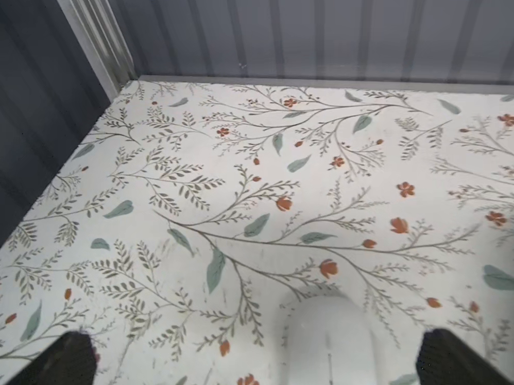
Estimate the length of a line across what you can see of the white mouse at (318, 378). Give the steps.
Actual span ~ 5.9 cm
Endpoints: (284, 380), (380, 376)
Span in pixels = sqrt((380 - 284)**2 + (380 - 376)**2) = 96 px
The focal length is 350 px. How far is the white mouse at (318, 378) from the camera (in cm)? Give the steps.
Depth = focal length * actual span / span in pixels = 350 * 5.9 / 96 = 21.5 cm
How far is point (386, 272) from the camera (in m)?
0.281
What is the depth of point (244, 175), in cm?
37.1
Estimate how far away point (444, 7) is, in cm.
38.8
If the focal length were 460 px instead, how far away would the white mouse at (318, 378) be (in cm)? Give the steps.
Depth = focal length * actual span / span in pixels = 460 * 5.9 / 96 = 28.3 cm
